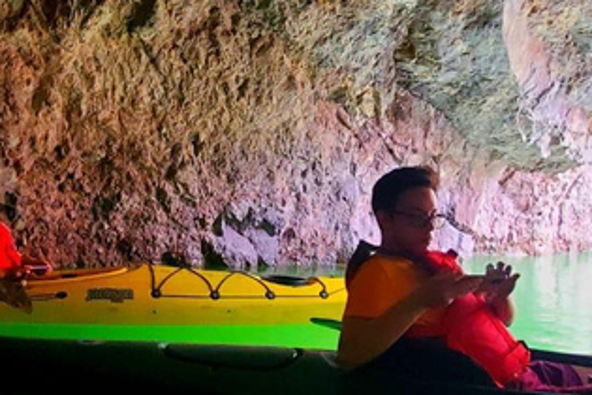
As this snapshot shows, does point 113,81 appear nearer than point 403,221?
No

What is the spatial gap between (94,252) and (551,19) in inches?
201

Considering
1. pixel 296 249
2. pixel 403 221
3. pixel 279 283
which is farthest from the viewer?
pixel 296 249

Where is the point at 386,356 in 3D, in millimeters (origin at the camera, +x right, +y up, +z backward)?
(288, -499, -2551)

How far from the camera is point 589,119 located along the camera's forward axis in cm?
1100

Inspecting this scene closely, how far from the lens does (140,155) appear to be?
7.54 metres

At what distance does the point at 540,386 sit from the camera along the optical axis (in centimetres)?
255

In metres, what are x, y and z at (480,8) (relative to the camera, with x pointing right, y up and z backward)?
(1.67, 1.71, -7.06)

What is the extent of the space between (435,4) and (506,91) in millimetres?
1667

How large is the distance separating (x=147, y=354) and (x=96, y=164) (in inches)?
183

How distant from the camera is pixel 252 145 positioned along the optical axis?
8024 mm

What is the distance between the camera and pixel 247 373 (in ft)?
9.30

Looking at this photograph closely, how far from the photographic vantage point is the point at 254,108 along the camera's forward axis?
309 inches

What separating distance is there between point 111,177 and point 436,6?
11.1 ft

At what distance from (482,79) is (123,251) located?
3.97 meters

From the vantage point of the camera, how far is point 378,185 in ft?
7.60

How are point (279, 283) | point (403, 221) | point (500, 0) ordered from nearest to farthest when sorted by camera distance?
point (403, 221), point (279, 283), point (500, 0)

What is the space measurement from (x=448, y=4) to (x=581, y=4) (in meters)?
1.68

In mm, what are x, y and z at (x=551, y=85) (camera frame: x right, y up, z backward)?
(3006, 1319, -9206)

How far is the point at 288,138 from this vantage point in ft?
27.0

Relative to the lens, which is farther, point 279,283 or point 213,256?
point 213,256

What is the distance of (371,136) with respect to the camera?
28.8ft

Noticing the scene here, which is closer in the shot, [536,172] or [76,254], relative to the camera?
[76,254]
